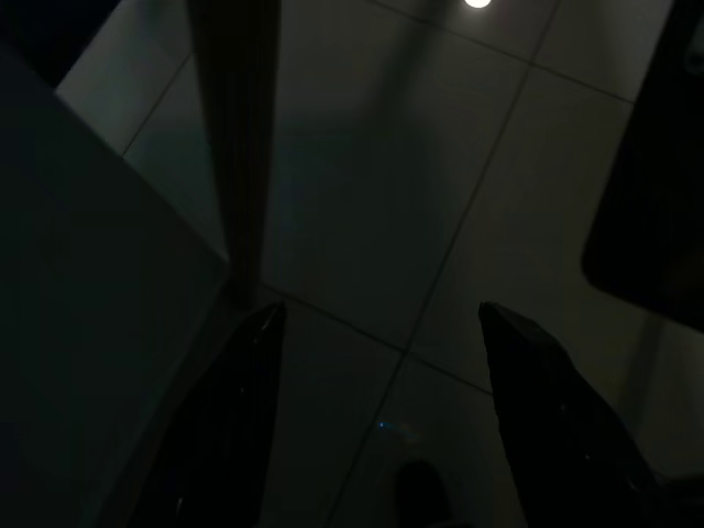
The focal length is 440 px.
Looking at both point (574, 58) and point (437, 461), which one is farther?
point (574, 58)

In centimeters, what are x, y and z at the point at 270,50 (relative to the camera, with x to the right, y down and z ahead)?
(-4.8, -12.3, 25.5)

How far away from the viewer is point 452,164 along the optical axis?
798 mm

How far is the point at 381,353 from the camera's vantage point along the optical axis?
0.708m

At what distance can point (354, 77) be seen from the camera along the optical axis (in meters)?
0.844

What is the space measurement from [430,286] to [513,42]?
0.513m

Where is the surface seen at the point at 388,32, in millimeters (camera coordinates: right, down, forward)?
(69, -453, 866)

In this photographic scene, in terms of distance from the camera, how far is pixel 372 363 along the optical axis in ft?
2.307

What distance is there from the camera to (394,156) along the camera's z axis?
2.642ft

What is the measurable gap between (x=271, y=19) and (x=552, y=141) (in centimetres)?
70.3

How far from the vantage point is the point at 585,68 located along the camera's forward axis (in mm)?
835

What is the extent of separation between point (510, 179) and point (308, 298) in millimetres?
413

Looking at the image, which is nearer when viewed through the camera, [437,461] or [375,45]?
[437,461]

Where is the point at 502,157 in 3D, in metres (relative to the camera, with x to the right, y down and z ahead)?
(0.267, -0.191, 0.799)

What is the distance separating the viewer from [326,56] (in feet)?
2.805

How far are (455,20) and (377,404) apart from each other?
0.737 metres

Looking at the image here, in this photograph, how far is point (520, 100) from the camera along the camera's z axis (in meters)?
0.824

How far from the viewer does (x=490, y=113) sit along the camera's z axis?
2.691 feet

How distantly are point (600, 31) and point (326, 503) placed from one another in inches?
38.33

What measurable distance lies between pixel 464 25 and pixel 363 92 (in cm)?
24.7
